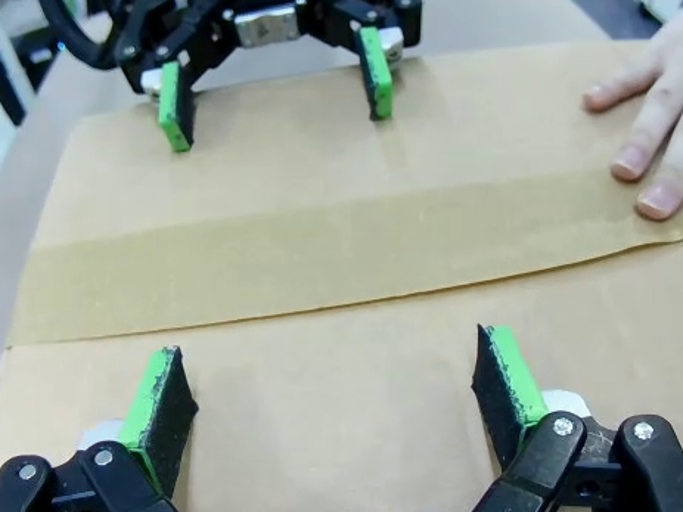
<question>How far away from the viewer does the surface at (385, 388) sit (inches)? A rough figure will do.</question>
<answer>Around 6 in</answer>
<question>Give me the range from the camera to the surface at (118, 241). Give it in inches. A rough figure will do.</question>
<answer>Around 8 in</answer>
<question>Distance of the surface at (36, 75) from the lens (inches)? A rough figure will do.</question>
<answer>Around 62 in</answer>
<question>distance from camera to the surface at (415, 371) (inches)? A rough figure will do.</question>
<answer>Around 6 in</answer>
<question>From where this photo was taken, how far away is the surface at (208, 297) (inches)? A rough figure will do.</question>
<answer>Around 7 in</answer>
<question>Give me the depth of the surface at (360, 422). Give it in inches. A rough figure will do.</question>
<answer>Around 5 in</answer>
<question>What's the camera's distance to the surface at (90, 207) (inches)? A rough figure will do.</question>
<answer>Around 8 in</answer>
